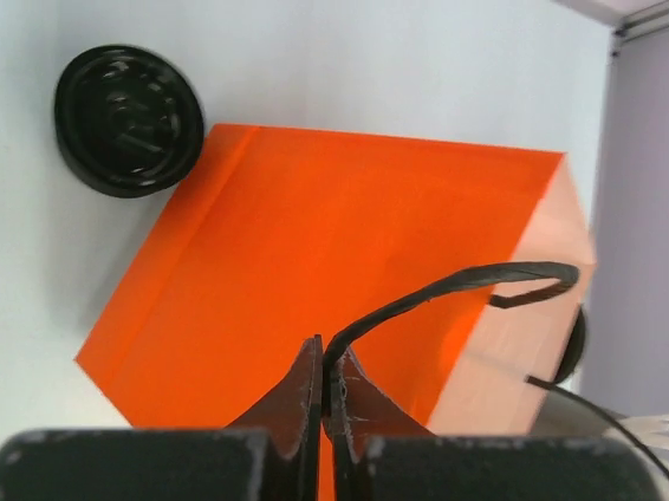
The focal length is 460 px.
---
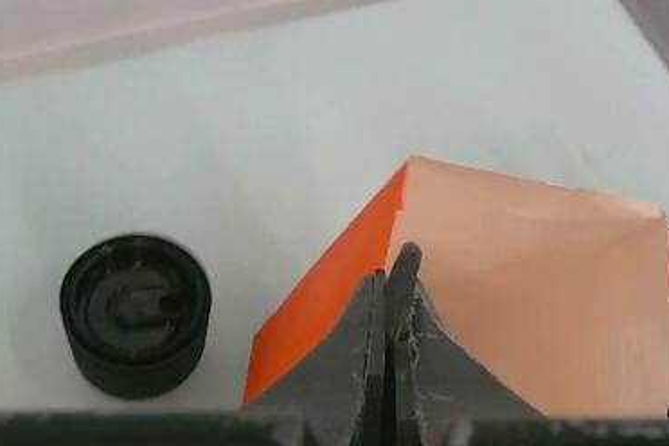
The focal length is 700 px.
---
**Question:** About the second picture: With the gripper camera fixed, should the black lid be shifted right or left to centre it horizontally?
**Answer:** right

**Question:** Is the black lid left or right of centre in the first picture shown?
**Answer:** left

